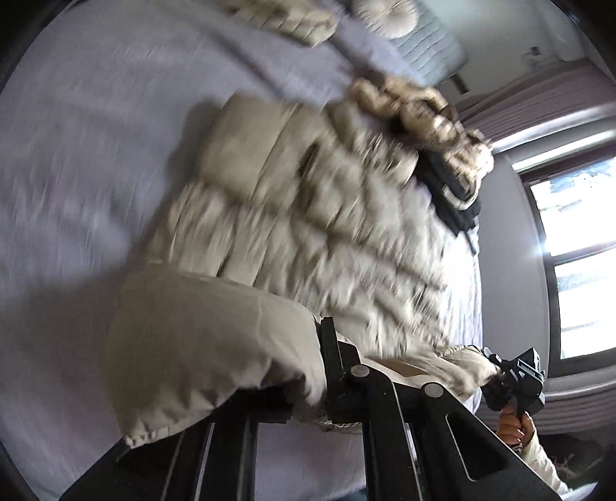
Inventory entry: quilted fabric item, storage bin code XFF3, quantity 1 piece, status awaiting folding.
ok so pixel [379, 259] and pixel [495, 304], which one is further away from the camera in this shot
Pixel [495, 304]
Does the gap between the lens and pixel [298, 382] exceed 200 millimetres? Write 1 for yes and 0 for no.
0
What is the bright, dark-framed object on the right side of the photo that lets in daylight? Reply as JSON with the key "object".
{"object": "window"}
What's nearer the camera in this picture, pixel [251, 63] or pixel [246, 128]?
Pixel [246, 128]
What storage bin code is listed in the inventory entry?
Bin code XFF3
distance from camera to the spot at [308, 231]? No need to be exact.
299 millimetres
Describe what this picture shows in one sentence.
A wide-angle view from above shows black grippers holding rumpled beige fabric over a grey-covered bed, with a window at the right and a person's hand at the lower right.
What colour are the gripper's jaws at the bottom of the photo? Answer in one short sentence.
The gripper's jaws are black.
